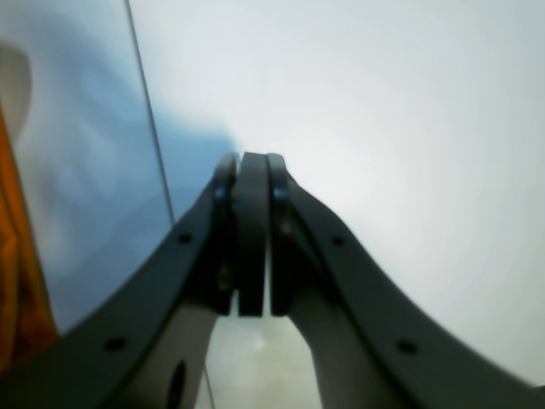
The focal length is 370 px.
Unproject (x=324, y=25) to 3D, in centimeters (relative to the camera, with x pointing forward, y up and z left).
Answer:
(13.6, 6.5, -1.9)

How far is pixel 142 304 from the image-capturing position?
0.06 meters

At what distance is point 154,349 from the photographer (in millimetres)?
56

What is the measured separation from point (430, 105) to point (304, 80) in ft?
0.16

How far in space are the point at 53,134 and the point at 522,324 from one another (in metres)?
0.21

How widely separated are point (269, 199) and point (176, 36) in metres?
0.08

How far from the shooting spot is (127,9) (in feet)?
0.42

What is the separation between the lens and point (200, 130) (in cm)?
13.8

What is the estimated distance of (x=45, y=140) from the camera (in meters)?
0.13

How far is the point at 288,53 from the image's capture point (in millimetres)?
137

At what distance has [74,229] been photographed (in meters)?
0.14

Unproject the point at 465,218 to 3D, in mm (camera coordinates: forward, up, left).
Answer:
(154, -6, -79)

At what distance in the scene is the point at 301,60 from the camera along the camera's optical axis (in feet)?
0.45

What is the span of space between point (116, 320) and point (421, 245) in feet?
0.42

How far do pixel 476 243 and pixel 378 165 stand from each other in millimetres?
54

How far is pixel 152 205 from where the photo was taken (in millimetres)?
141

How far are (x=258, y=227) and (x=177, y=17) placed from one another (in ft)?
0.29

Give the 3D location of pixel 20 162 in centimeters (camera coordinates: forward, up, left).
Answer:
(13.4, 1.6, 9.4)
